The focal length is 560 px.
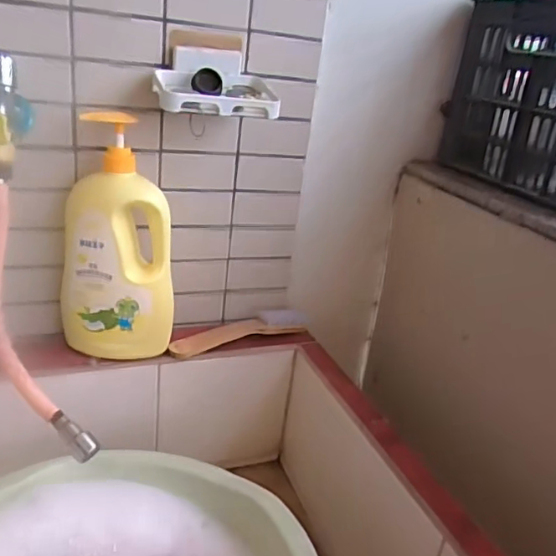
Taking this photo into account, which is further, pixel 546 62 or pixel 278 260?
pixel 278 260

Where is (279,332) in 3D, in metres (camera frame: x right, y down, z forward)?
(0.002, 0.076, 0.771)

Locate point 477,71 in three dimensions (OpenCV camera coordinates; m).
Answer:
(0.267, -0.276, 0.746)

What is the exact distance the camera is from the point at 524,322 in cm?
62.9

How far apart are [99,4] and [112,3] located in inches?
0.55

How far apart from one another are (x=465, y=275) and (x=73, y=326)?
49.2cm

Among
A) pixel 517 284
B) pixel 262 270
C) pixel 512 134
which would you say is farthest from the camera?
pixel 262 270

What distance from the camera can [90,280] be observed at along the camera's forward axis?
647mm

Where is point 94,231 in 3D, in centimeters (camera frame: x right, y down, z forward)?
(-20.7, -5.2, 62.8)

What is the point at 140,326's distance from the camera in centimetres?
66.6

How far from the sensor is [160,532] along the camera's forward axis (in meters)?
0.543

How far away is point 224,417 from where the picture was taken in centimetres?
79.7

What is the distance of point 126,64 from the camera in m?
0.619

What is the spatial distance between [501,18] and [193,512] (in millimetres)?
680

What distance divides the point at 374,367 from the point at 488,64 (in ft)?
1.618

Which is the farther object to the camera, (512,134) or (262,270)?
(262,270)

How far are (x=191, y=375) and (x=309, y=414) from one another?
0.170 m

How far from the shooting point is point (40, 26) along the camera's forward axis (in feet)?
1.892

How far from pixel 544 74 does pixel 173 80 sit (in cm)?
42.4

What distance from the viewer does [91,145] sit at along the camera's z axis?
2.079ft

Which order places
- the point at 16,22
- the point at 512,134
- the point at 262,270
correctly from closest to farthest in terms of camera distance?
the point at 16,22 < the point at 512,134 < the point at 262,270

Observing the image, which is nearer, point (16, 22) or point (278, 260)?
point (16, 22)

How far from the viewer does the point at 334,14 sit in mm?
688
